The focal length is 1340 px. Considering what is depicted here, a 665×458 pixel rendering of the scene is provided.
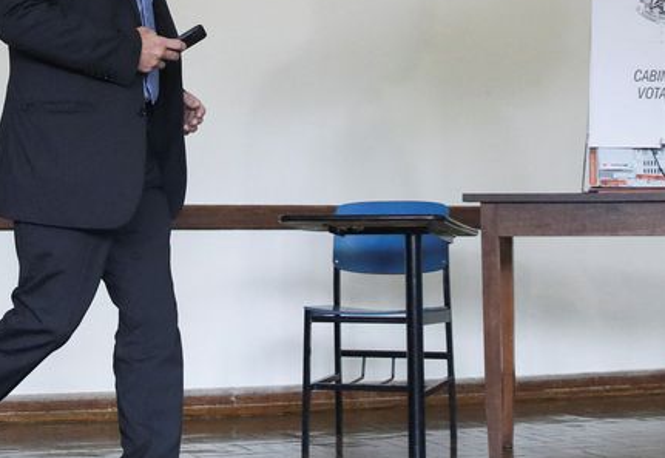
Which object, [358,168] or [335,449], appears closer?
[335,449]

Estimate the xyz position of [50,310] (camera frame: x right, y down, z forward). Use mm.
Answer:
(-630, 182, 3012)

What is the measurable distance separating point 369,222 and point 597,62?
2.88ft

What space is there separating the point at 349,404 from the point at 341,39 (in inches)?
65.6

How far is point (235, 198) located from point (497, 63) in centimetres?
146

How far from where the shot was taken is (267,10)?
19.9 ft

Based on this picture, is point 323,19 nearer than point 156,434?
No

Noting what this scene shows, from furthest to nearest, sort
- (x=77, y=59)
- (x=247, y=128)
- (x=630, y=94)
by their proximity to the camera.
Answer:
(x=247, y=128)
(x=630, y=94)
(x=77, y=59)

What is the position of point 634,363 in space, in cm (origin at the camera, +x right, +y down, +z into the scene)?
(149, 66, 666)

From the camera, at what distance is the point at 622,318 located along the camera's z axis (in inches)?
262

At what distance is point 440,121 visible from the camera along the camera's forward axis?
6.33m

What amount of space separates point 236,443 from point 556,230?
1.59 metres

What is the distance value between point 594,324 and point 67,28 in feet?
13.8

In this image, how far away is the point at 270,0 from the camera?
6063 millimetres

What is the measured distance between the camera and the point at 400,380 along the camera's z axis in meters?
6.16

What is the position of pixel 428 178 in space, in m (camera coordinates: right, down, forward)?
(0.45, -0.24, 6.30)

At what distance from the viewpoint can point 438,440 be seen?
16.6 ft

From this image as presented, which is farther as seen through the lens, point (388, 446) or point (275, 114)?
point (275, 114)

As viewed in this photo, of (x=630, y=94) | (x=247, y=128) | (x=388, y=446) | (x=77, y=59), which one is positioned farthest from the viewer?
(x=247, y=128)

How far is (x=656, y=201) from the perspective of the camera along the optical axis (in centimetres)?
418

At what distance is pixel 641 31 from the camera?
417 cm

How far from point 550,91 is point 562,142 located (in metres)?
0.26

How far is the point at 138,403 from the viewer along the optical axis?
3.12 metres
